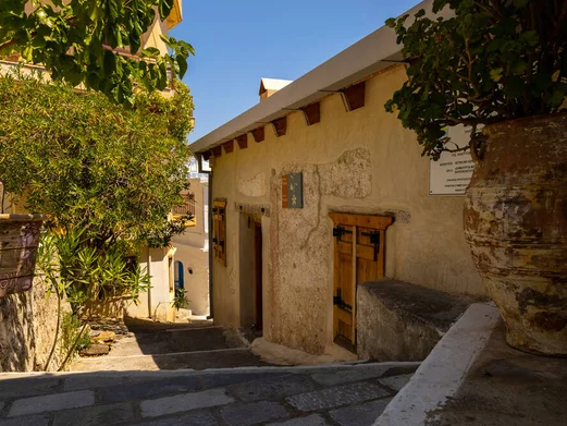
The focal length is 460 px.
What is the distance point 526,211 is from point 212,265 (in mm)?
9475

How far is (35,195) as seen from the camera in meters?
8.12

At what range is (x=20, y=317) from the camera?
162 inches

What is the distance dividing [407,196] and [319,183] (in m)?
1.52

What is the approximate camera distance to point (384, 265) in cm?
383

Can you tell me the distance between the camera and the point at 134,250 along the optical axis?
32.7ft

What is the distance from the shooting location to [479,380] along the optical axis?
1454mm

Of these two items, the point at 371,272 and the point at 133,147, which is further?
the point at 133,147

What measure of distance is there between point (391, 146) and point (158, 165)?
246 inches

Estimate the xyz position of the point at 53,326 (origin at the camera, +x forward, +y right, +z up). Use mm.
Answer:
(5429, -2668, -1317)

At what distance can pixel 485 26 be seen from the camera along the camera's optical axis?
5.40 feet

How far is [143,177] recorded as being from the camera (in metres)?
8.68

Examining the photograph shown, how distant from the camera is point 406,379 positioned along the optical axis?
2161 millimetres

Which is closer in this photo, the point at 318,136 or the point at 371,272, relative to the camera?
the point at 371,272

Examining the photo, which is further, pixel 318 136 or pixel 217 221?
pixel 217 221

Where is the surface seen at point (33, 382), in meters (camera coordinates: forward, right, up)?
(2.44, -1.31, -0.89)

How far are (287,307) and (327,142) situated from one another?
2174 mm

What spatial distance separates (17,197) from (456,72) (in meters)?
9.93

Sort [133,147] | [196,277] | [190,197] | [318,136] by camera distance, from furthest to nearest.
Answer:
[196,277], [190,197], [133,147], [318,136]

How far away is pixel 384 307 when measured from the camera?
301 cm

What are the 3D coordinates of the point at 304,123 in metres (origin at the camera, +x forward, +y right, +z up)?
(5.32, 0.24, 1.02)

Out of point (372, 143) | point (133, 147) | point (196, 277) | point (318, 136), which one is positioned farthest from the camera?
point (196, 277)

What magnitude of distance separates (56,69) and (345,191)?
2.59m
